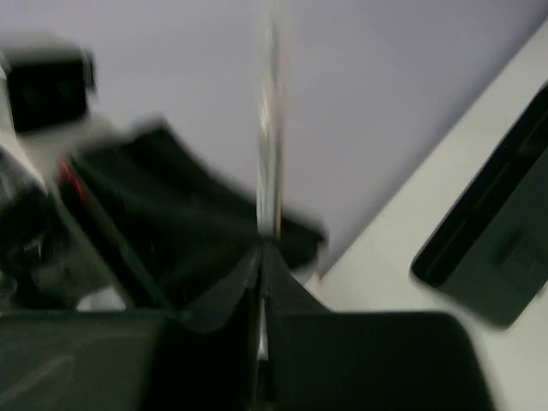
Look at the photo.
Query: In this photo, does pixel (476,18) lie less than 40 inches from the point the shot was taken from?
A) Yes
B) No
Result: A)
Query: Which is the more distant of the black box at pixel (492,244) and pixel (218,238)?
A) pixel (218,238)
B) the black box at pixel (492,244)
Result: B)
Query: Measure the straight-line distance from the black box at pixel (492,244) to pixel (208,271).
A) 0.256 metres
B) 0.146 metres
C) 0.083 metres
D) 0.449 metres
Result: A)
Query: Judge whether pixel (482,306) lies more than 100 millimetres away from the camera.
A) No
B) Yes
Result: B)
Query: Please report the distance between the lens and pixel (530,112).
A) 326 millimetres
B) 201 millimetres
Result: A)
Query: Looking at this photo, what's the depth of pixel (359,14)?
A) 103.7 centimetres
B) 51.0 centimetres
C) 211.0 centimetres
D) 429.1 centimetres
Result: B)
